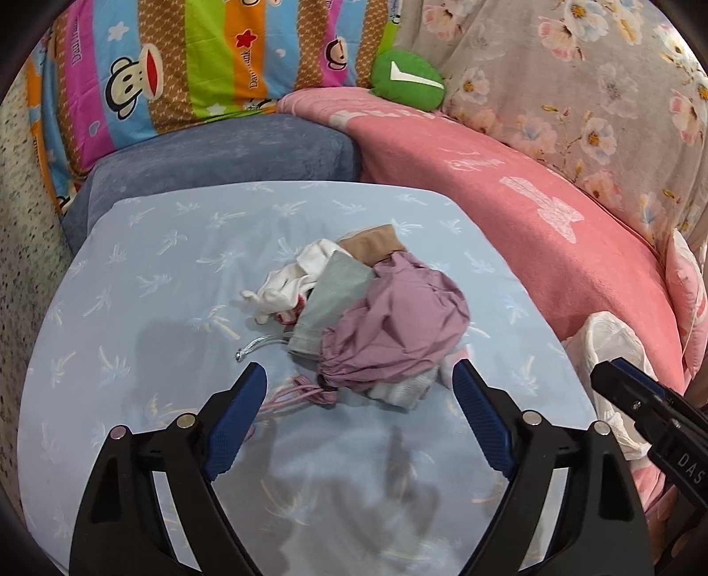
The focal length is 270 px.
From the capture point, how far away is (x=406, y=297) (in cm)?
19.6

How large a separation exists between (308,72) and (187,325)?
3.274 ft

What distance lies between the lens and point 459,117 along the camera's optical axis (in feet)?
3.306

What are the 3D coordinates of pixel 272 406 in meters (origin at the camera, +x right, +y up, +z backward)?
(-0.067, -0.089, -0.187)

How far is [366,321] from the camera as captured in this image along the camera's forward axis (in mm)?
170

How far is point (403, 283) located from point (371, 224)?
189 mm

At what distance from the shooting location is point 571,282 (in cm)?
39.5

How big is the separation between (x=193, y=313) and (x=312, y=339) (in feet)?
0.406

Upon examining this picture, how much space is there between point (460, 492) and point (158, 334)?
0.969 feet

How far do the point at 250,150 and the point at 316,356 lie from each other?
549 millimetres

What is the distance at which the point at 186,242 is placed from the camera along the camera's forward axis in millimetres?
289

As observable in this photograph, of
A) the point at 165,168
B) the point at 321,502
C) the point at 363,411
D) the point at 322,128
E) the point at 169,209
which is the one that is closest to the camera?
the point at 321,502

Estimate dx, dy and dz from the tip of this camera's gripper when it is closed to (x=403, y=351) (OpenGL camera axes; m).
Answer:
(0.028, -0.005, -0.040)

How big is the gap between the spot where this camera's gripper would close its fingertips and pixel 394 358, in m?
0.042

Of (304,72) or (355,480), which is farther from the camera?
(304,72)

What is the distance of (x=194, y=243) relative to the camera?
0.952ft

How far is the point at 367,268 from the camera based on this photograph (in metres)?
0.236

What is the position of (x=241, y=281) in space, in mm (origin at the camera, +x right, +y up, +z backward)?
(-123, 8, -263)

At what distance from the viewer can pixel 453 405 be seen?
0.212 meters

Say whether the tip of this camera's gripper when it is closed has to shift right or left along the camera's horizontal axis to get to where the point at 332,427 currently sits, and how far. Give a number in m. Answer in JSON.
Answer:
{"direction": "left", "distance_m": 0.021}

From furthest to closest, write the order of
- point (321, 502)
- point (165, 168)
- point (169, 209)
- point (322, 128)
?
1. point (322, 128)
2. point (165, 168)
3. point (169, 209)
4. point (321, 502)

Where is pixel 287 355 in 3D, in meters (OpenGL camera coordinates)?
(-0.061, -0.055, -0.220)

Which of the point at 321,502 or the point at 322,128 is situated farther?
the point at 322,128

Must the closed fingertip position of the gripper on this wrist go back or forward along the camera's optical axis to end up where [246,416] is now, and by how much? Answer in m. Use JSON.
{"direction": "back", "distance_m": 0.042}

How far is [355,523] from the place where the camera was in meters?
0.136

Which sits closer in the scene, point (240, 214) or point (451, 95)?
point (240, 214)

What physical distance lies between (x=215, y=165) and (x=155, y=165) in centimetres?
14.7
